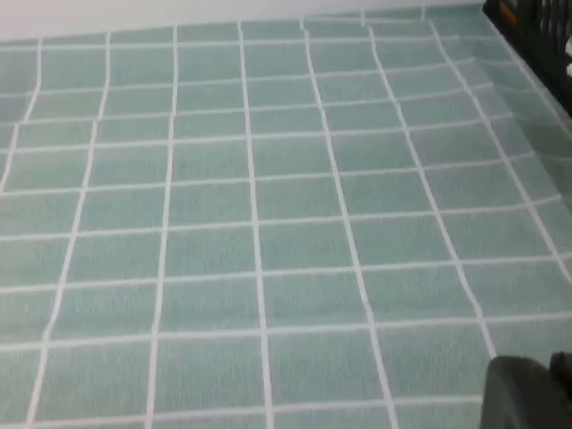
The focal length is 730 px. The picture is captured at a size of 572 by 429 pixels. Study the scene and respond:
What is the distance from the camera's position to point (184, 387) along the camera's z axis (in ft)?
1.025

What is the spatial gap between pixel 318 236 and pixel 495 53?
242 millimetres

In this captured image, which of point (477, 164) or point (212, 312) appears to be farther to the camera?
point (477, 164)

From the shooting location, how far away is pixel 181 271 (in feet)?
1.208

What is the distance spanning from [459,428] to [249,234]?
0.489ft

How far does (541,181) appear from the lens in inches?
16.41

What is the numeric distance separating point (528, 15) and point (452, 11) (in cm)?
7.8

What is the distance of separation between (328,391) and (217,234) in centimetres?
11.6

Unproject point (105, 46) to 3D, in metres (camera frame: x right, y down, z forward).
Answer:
(-0.135, -0.125, 0.546)

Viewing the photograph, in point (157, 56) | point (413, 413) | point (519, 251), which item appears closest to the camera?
point (413, 413)

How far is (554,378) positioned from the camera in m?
0.105

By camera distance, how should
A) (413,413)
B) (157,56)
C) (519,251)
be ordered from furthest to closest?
1. (157,56)
2. (519,251)
3. (413,413)

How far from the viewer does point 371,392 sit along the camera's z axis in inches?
12.16

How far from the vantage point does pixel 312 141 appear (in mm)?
457

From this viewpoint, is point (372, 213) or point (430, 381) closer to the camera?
point (430, 381)

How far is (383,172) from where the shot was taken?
0.429m

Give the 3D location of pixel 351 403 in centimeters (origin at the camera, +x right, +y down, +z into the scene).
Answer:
(2.7, 7.8, 30.5)

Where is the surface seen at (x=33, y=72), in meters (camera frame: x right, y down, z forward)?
(-0.182, -0.102, 0.525)

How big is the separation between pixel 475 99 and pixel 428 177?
0.305 feet

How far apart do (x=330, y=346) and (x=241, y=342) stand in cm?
4.0

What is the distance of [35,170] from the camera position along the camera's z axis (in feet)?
1.441

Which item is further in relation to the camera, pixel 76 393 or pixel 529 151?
pixel 529 151

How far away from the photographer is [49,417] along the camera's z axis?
302mm
